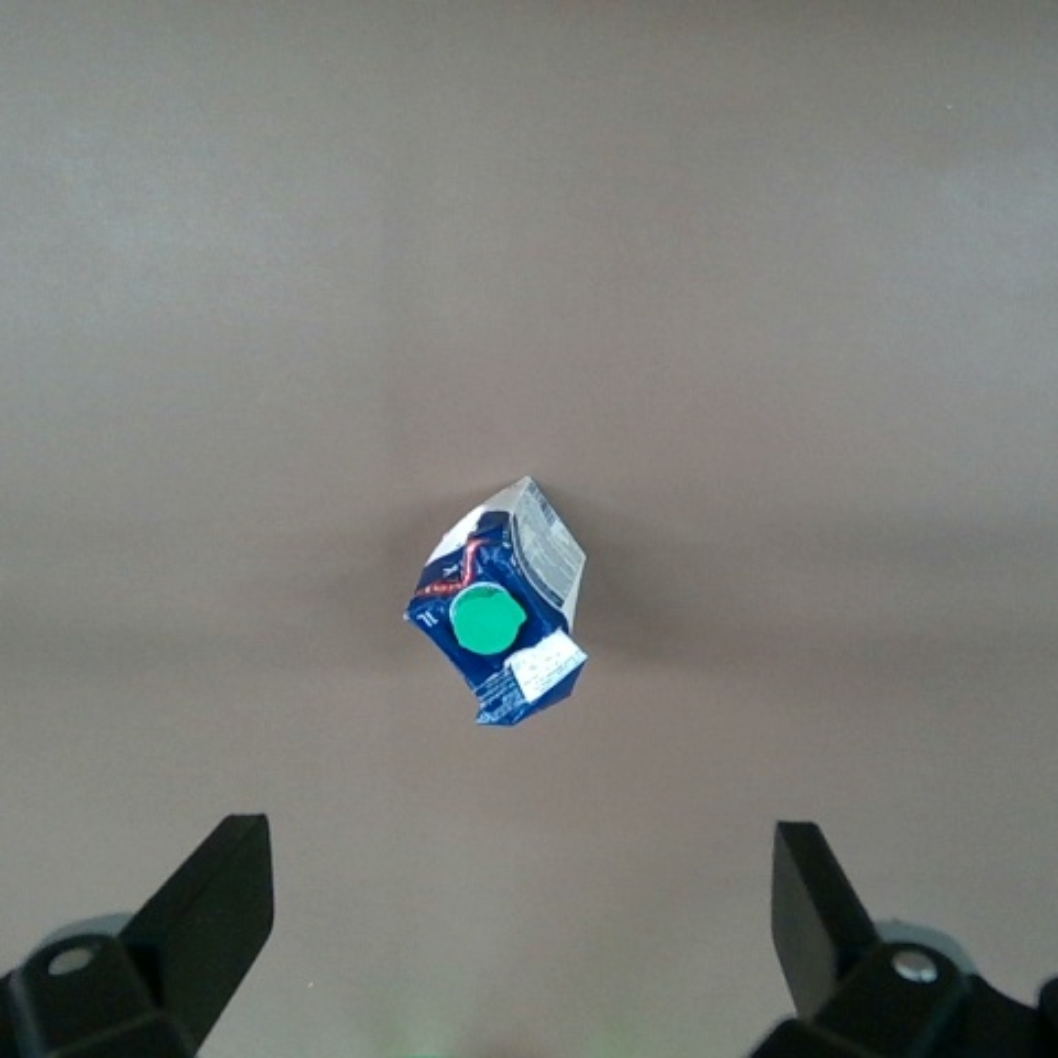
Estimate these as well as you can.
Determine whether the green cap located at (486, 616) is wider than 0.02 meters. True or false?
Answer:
True
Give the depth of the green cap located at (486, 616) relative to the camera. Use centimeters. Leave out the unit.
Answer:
39.9
